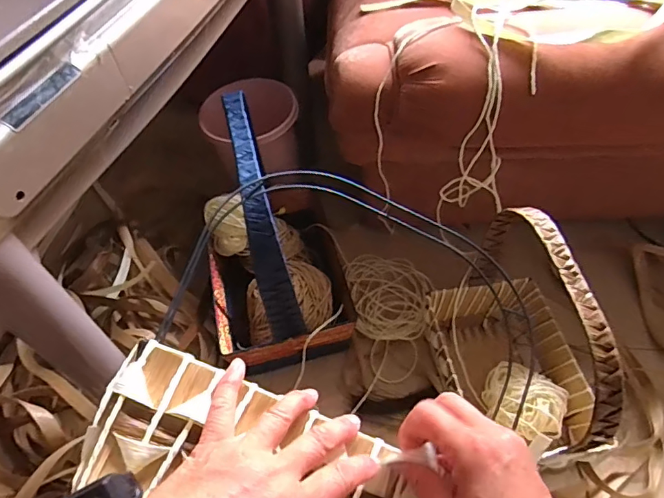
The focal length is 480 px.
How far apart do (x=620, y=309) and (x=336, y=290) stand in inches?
29.04

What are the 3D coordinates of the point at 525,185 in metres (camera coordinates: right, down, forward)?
(0.474, -0.155, 1.180)

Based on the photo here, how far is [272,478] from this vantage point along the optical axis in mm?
262

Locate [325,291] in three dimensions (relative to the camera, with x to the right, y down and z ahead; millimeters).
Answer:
(-14, 89, 1014)

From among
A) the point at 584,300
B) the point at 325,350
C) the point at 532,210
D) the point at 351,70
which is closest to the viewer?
the point at 584,300

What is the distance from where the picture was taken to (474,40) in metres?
0.788

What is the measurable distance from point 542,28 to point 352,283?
0.658m

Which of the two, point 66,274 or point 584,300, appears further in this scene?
point 66,274

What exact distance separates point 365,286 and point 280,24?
66.8 centimetres

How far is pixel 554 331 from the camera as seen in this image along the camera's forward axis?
931 mm

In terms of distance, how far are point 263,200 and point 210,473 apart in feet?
1.657

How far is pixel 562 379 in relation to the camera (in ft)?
2.990

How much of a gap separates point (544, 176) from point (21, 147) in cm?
107.2

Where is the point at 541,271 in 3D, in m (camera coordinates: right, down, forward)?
(0.462, 0.051, 1.062)

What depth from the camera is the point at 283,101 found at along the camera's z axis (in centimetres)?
123.5

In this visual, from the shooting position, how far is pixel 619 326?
3.913 ft

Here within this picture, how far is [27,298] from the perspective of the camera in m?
0.528

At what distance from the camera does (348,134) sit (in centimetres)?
91.7

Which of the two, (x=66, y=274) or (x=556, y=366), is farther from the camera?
(x=66, y=274)

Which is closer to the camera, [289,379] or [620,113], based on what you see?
[620,113]

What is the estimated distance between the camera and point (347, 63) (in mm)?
881

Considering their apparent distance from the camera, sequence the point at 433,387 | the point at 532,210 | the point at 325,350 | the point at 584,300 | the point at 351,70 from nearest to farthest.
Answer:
the point at 584,300, the point at 532,210, the point at 351,70, the point at 433,387, the point at 325,350

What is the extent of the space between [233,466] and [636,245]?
1271 mm
